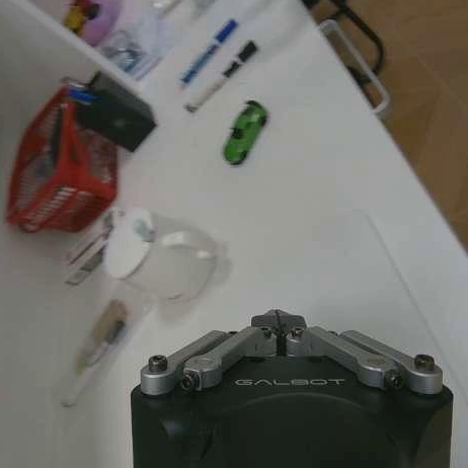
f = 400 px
Prompt: Next: overall length of the tiny green toy car.
[A] 8.0 cm
[B] 5.1 cm
Response: A

Prompt: How wide is the tiny green toy car where the fingers would close on it?
[A] 7.4 cm
[B] 3.5 cm
Response: B

Prompt: Can you tell how far the tiny green toy car is from the camera?
[A] 49.9 cm
[B] 25.9 cm
[C] 96.3 cm
[D] 13.4 cm
Response: A

